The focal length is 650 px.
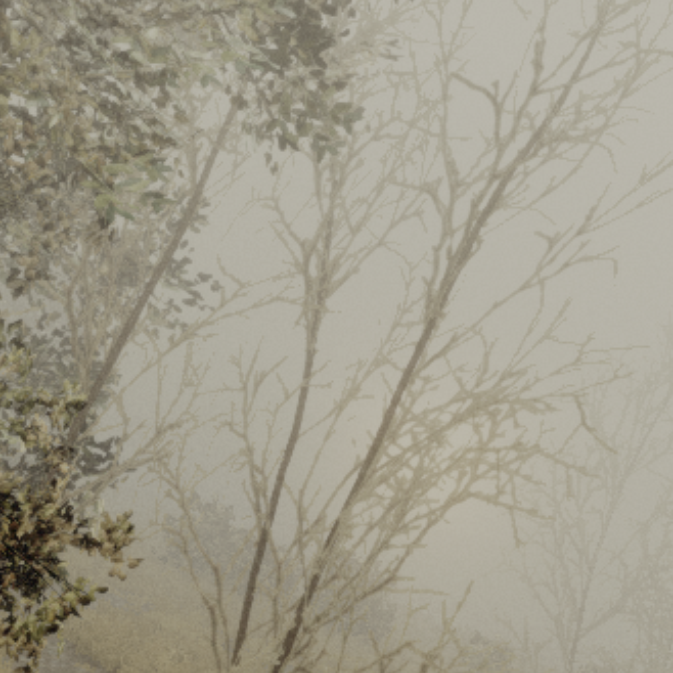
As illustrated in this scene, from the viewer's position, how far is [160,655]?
43.2 feet

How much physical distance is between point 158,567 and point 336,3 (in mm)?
21795

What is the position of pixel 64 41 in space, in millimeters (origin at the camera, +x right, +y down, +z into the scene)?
(-2365, -2520, 5659)

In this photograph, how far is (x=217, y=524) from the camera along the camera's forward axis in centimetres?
2719

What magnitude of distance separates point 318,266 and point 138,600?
14.2 m

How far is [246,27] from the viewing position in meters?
5.64

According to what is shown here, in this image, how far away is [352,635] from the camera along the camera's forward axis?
26.7 meters

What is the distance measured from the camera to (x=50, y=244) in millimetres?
6728

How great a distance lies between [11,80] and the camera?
4.95 m

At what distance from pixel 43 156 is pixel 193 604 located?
18128 mm

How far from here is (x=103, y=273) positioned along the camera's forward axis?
10.9m

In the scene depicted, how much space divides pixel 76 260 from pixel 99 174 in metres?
5.35

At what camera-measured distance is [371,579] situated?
87.9 ft

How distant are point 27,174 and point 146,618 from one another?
43.1 ft

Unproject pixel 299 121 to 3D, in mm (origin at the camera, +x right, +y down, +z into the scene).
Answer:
(-405, -2158, 6771)

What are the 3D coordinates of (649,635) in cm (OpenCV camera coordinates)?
(993, 962, 2107)
